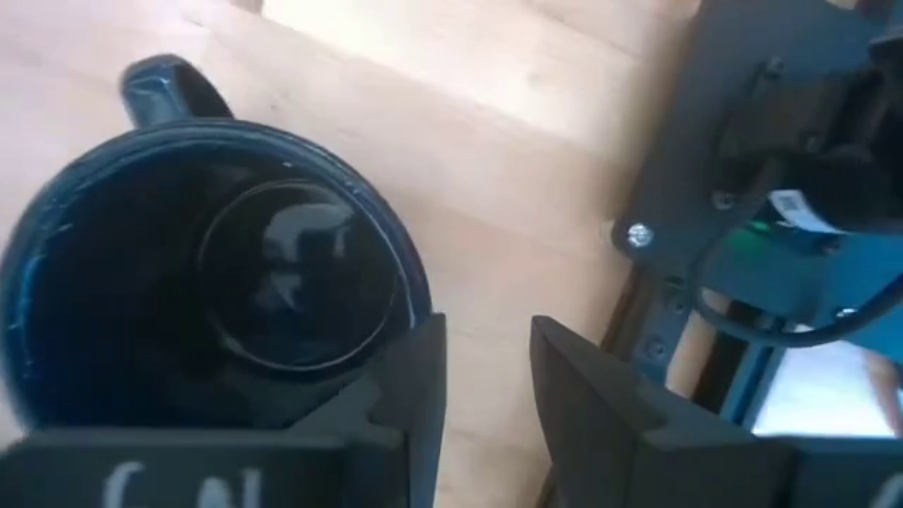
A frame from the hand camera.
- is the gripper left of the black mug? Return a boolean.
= False
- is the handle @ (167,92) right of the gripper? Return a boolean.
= False
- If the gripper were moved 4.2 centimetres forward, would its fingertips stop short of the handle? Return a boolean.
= False
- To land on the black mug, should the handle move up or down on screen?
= down
